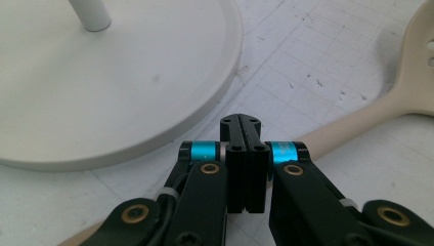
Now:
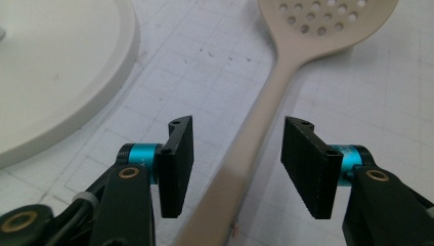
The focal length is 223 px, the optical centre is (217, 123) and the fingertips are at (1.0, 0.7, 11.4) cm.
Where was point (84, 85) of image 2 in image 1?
[185, 94]
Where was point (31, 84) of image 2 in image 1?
[130, 82]
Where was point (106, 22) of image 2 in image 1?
[211, 25]
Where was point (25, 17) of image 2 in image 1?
[130, 8]
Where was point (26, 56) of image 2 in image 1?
[128, 50]
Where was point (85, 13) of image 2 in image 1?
[190, 13]
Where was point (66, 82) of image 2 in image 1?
[166, 87]
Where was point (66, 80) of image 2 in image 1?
[166, 84]
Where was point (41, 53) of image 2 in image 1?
[143, 49]
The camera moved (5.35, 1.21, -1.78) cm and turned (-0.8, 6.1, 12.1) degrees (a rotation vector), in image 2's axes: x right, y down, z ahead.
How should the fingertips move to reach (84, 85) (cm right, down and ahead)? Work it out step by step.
Match in image 1: (185, 94)
Lens distortion: small
Corrected for the turn = (185, 94) rotated by (0.8, -6.1, -12.1) degrees = (155, 100)
Disparity in x = 155 − 84 = 71 px
Pixels from centre = 155 − 217 = -62 px
Depth = (focal length × move right − pixels from centre × move ahead) ÷ disparity = (223 × 5.35 − (-62) × (-1.78)) ÷ 71 = (1193.05 − 110.36) ÷ 71 = 1082.69 ÷ 71 = 15.2 cm
Right of the camera = (x − centre x) × depth ÷ focal length = (84 − 217) × 15.2 ÷ 223 = -9.1 cm
Down from the camera = (y − centre y) × depth ÷ focal length = (85 − 123) × 15.2 ÷ 223 = -2.6 cm
From the fingertips = (right, down, depth) − fingertips = (-9.1, -2.6, 15.2) − (1.0, 0.7, 11.4) = (-10.1, -3.3, 3.8) cm
Would the fingertips close on that exact spot? no
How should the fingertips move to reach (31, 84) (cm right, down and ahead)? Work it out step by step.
Match in image 1: (130, 82)
Lens distortion: small
Corrected for the turn = (130, 82) rotated by (0.8, -6.1, -12.1) degrees = (94, 99)
Disparity in x = 94 − 31 = 63 px
Pixels from centre = 94 − 217 = -123 px
Depth = (focal length × move right − pixels from centre × move ahead) ÷ disparity = (223 × 5.35 − (-123) × (-1.78)) ÷ 63 = (1193.05 − 218.94) ÷ 63 = 974.11 ÷ 63 = 15.5 cm
Right of the camera ≈ -13.1 cm
Down from the camera ≈ -2.7 cm
From the fingertips = (right, down, depth) − fingertips = (-13.1, -2.7, 15.5) − (1.0, 0.7, 11.4) = (-14.1, -3.4, 4.1) cm
Would the fingertips close on that exact spot? no
